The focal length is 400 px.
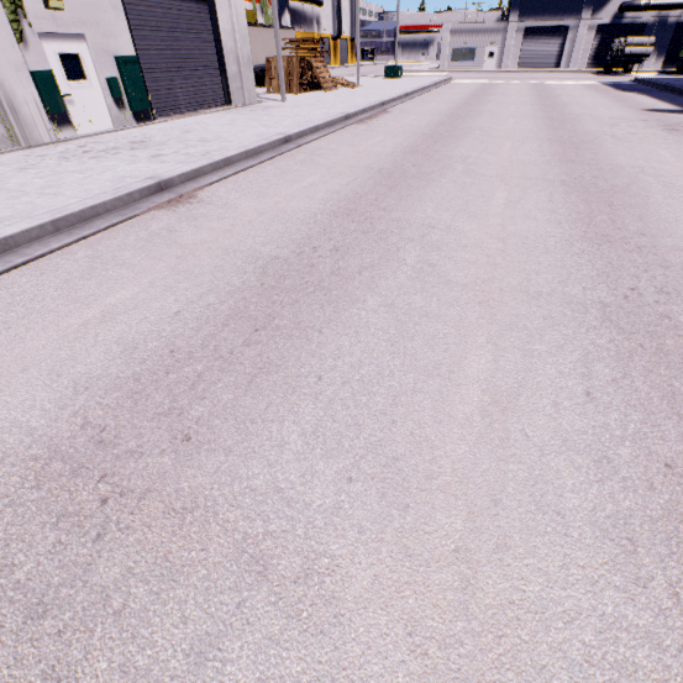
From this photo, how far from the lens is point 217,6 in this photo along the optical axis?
16.2 m

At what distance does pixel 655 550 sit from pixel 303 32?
81.3 m

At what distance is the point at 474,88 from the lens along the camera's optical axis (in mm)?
27659

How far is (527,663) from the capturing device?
5.52 feet

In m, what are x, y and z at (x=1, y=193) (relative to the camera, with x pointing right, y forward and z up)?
(-5.67, 6.81, 2.50)

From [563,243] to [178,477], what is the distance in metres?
5.25

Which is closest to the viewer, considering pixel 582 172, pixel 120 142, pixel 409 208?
pixel 409 208

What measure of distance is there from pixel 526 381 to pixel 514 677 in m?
1.93

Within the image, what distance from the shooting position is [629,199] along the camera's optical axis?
6.59 m

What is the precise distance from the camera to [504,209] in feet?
20.8

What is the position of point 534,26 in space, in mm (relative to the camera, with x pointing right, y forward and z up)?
(23441, 45795, 38274)

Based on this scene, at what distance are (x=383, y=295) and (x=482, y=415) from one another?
182 cm

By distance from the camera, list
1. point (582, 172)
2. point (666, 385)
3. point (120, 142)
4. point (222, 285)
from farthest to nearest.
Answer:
point (120, 142)
point (582, 172)
point (222, 285)
point (666, 385)

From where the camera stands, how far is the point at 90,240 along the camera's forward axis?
18.7 feet

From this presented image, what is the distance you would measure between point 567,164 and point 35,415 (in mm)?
10377

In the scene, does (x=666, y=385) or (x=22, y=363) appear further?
(x=22, y=363)

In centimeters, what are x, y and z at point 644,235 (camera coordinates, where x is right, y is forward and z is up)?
(425, 531, 149)

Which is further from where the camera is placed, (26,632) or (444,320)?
(444,320)

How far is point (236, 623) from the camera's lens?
6.12ft

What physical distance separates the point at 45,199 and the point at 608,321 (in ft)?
26.5

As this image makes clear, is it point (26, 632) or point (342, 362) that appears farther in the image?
point (342, 362)

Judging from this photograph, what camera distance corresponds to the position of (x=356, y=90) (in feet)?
78.2

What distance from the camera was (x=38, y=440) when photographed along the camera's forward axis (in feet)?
9.15
